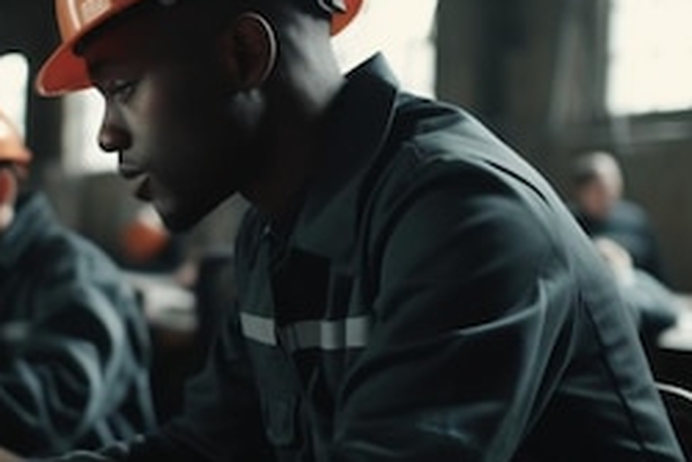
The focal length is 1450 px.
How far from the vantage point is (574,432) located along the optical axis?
4.62 feet

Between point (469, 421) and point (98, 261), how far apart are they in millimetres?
2082

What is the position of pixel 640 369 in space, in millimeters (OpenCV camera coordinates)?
(288, 136, 1464)

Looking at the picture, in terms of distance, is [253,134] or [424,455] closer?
[424,455]

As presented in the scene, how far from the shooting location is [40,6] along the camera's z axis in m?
14.8

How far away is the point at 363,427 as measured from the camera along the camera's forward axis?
128cm

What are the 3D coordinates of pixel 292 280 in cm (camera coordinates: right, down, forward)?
(-6, 5, 157)

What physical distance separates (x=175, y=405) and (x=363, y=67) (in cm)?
519

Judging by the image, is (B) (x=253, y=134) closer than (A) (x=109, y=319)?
Yes

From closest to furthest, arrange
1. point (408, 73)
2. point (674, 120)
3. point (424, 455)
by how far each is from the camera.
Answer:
point (424, 455) < point (674, 120) < point (408, 73)

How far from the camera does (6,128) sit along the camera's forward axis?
3.42 meters

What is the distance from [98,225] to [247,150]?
12.9 meters

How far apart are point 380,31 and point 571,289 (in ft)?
29.7

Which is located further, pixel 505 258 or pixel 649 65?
pixel 649 65

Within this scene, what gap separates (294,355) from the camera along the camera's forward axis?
1.58 meters

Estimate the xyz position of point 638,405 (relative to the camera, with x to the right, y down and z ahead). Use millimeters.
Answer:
(281, 169, 1441)

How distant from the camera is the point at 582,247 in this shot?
1.46 m

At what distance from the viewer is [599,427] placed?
1412mm

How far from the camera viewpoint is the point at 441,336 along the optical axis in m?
1.29

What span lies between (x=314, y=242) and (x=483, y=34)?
7862mm

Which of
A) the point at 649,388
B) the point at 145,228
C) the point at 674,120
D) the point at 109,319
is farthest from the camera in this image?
the point at 145,228

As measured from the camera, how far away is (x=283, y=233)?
1.62 metres

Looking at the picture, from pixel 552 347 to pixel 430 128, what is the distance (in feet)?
0.95
